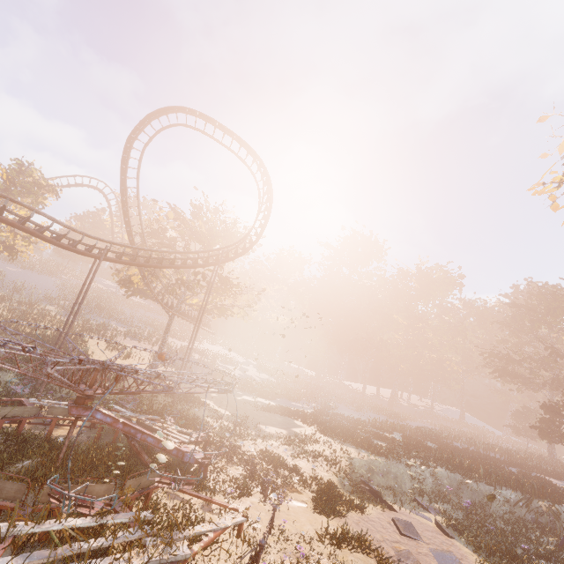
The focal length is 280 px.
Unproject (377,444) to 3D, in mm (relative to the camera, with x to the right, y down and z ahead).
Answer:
(7565, 12865, 22312)

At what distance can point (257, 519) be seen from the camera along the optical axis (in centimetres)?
894

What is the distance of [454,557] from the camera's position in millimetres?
10484

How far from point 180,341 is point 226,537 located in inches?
1834

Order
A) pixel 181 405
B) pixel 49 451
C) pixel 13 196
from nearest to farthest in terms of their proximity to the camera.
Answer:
pixel 49 451 < pixel 181 405 < pixel 13 196

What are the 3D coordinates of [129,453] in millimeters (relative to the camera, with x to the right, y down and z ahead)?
(-6031, 6800, 11188)

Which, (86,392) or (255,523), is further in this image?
(86,392)

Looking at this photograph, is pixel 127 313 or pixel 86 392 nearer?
pixel 86 392

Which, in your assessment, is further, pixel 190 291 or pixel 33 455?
pixel 190 291

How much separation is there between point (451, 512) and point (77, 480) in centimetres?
1736

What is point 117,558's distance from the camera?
5266 millimetres

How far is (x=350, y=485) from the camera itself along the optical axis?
14.5 meters

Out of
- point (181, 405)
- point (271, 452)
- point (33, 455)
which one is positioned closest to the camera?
point (33, 455)

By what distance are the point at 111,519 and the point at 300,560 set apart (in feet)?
16.7

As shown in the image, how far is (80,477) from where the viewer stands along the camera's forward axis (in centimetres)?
886

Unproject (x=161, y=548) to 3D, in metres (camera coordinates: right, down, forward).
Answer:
(-2.47, 5.48, 5.80)

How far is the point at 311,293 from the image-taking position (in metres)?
71.4

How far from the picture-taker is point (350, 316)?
63.2 meters

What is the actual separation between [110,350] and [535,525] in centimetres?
3754

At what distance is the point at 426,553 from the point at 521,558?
429cm

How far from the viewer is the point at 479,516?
15172 millimetres

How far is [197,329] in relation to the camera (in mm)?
20828

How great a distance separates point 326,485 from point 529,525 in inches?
512
